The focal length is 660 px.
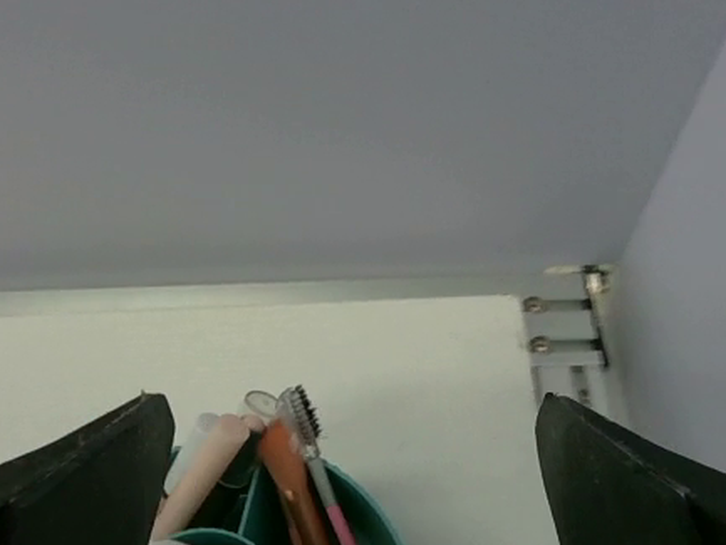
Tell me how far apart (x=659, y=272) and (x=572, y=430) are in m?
0.280

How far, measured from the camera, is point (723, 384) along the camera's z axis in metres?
0.303

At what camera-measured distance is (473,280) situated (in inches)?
17.01

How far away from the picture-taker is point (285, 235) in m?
0.413

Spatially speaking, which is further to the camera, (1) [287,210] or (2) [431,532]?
(1) [287,210]

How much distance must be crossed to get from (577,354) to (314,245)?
0.580 ft

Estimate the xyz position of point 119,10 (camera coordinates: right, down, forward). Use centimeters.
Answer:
(-10.7, -11.5, 29.4)

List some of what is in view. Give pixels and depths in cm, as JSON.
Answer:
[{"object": "pale pink stick", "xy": [197, 461], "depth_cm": 23.7}, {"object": "metal bracket", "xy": [565, 327], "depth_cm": 41.7}, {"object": "orange stick", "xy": [316, 539], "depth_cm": 25.4}]

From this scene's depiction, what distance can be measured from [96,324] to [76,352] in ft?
0.072

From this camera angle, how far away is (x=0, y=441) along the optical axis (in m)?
0.370

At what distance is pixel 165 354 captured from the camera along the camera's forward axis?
39.8cm

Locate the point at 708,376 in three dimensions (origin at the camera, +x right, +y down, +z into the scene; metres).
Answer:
(0.166, 0.050, 0.317)

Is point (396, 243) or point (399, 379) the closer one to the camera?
point (399, 379)

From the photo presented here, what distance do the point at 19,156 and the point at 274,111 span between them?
147 millimetres

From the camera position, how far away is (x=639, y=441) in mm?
109

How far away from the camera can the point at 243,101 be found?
0.334m

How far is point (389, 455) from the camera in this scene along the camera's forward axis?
1.164 ft
